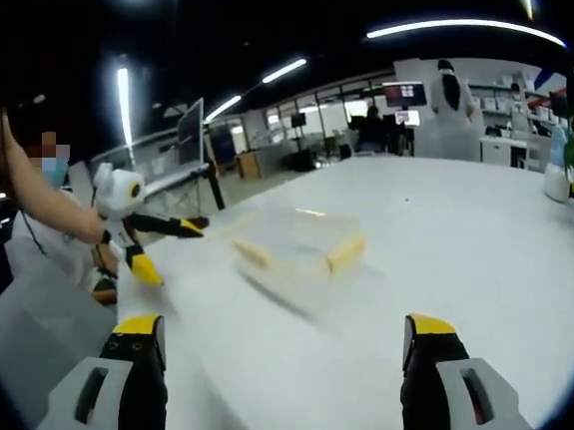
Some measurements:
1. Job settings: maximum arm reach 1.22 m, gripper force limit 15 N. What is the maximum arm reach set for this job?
The maximum arm reach is 1.22 m.
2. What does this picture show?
A wide-angle view of an office or lab shows a clear box with yellow parts on a white table, gripper fingers at the lower edges, and people in the background.
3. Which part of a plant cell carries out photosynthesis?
The chloroplast
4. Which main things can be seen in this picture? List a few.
White table, clear box, grippers, people, monitors, ceiling lights
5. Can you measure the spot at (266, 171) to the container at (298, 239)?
I'd say 451 cm.
